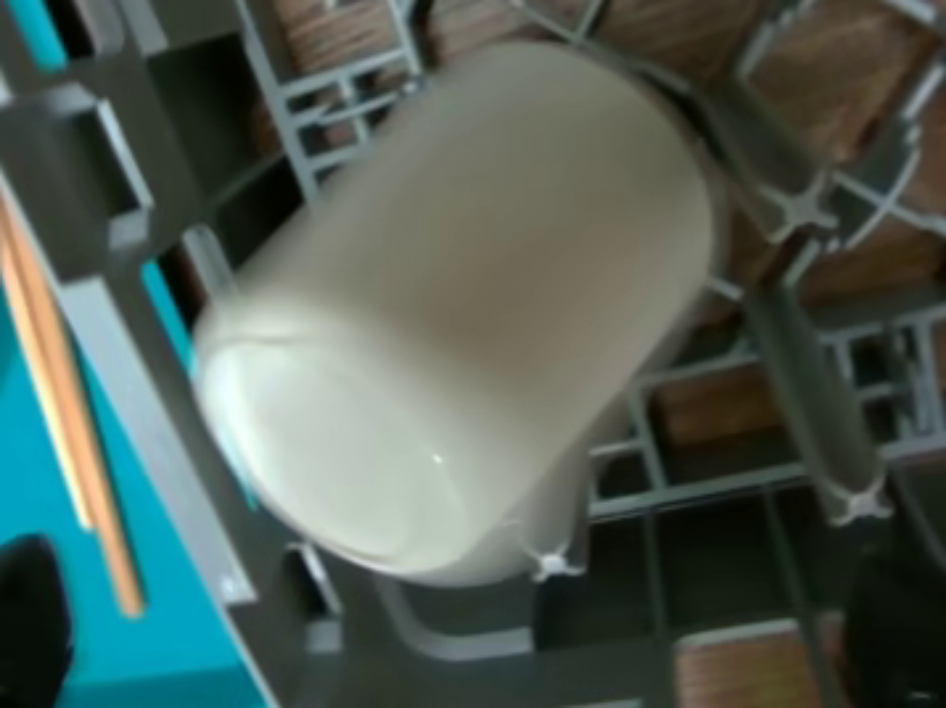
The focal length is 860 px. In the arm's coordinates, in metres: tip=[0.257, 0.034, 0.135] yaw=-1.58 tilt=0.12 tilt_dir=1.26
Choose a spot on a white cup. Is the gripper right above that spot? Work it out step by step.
White cup: at (434, 336)
Where the gripper would land: (470, 463)
Offset right in the image ≈ -0.005 m
Offset up in the image ≈ 0.016 m
Image right, in the arm's axes = (cos(yaw), sin(yaw)) = (cos(-1.58), sin(-1.58)) = (-0.009, -1.000)
Image up, in the arm's axes = (-sin(yaw), cos(yaw)) = (1.000, -0.009)
Move = offset right × image right + offset up × image up = -0.005 × (-0.009, -1.000) + 0.016 × (1.000, -0.009) = (0.016, 0.005) m
New position = tip + move = (0.257, 0.034) + (0.016, 0.005) = (0.273, 0.039) m
Distance to move = √(0.016² + 0.005²) = 0.017 m
Lined up (within 0.02 m)? 0.017 < 0.02, so yes
